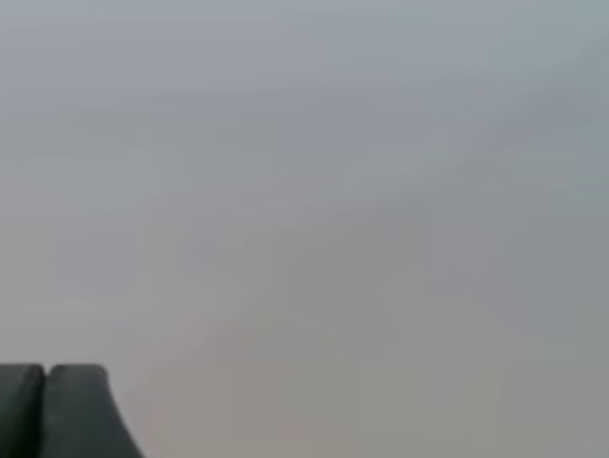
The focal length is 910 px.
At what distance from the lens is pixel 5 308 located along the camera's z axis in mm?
507

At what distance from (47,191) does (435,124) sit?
217 mm

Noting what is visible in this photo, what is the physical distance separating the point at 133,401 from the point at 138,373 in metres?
0.020

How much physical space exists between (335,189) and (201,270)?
90 millimetres

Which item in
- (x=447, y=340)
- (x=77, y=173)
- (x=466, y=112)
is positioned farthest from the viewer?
(x=447, y=340)

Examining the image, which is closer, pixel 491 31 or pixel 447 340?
pixel 491 31

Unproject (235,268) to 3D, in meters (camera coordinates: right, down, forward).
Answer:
(-0.041, 0.023, 0.528)

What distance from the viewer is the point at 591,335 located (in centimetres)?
60.0

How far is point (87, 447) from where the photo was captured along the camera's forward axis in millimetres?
94

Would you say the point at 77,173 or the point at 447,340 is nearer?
the point at 77,173

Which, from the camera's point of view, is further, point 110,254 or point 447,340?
point 447,340

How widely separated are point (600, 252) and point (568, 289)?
0.096 ft

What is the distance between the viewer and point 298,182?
0.512 m

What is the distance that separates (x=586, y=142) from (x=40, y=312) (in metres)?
0.326

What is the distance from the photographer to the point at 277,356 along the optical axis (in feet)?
1.836

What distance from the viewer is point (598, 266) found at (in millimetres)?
578

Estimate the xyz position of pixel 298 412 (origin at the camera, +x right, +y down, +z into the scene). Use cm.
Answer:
(-0.5, 11.4, 58.1)

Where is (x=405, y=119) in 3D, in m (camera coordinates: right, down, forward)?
(0.054, -0.060, 0.511)

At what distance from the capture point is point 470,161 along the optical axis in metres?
0.530

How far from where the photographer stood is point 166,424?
1.854ft

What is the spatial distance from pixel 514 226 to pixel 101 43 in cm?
26.3

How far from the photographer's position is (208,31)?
0.464 metres

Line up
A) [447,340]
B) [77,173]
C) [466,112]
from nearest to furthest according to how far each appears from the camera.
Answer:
[77,173] < [466,112] < [447,340]
